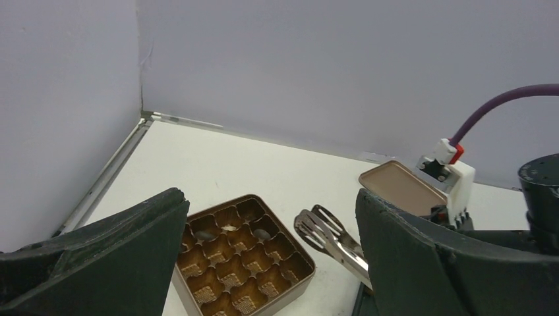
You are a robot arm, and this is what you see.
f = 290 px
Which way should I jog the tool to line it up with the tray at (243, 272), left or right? Left.
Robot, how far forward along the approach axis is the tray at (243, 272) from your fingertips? 5.8cm.
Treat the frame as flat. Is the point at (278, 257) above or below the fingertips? Below.
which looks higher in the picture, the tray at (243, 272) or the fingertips The fingertips.
